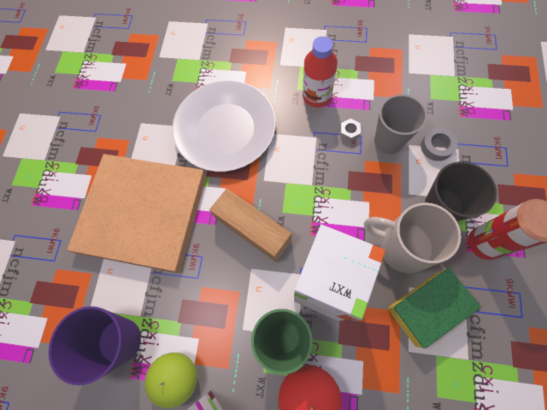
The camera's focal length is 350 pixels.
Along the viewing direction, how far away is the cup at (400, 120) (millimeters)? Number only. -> 581
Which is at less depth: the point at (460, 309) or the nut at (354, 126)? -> point at (460, 309)
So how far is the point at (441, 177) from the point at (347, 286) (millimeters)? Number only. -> 285
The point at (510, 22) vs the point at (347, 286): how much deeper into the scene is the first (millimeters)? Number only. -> 330
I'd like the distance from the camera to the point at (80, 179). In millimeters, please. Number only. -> 611
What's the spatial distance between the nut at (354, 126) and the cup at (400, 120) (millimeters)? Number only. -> 75
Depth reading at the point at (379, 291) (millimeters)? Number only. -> 525
